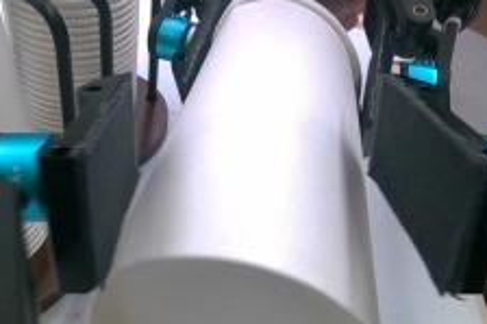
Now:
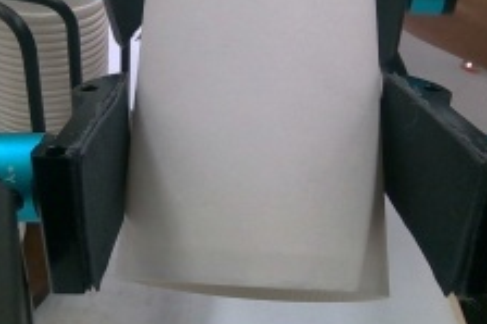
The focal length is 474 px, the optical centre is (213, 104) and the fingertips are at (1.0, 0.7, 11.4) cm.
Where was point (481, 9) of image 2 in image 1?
out of view
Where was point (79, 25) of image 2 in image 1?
[111, 9]
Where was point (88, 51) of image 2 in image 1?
[120, 34]
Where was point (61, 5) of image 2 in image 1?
out of view
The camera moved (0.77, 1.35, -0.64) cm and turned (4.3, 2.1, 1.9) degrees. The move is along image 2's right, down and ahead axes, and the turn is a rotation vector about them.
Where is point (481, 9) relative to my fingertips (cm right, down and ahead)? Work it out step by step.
Match in image 1: out of view, so can't triangulate
Depth by eye: about 29.5 cm
Right of the camera = (x - centre x) * depth / focal length = (481 - 213) * 29.5 / 474 = 16.7 cm
Down from the camera = (y - centre y) * depth / focal length = (9 - 104) * 29.5 / 474 = -5.9 cm
Offset = (right, down, depth) - fingertips = (16.7, -5.9, 29.5) - (1.0, 0.7, 11.4) = (15.7, -6.6, 18.1) cm
Between the fingers? no
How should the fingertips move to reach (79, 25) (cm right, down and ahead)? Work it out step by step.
Match in image 1: (111, 9)
Lens distortion: small
With the camera's turn undone = (111, 9) rotated by (-4.3, -2.1, -1.9) degrees = (91, 49)
Shift in y = 49 - 25 = 24 px
Pixels from centre = 49 - 104 = -55 px
Depth = (focal length * move down - pixels from centre * move ahead) / shift = (474 * 1.35 - (-55) * (-0.64)) / 24 = (639.9 - 35.2) / 24 = 604.7 / 24 = 25.2 cm
Right of the camera = (x - centre x) * depth / focal length = (79 - 213) * 25.2 / 474 = -7.1 cm
Down from the camera = (y - centre y) * depth / focal length = (25 - 104) * 25.2 / 474 = -4.2 cm
Offset = (right, down, depth) - fingertips = (-7.1, -4.2, 25.2) - (1.0, 0.7, 11.4) = (-8.1, -4.9, 13.8) cm
Between the fingers? no
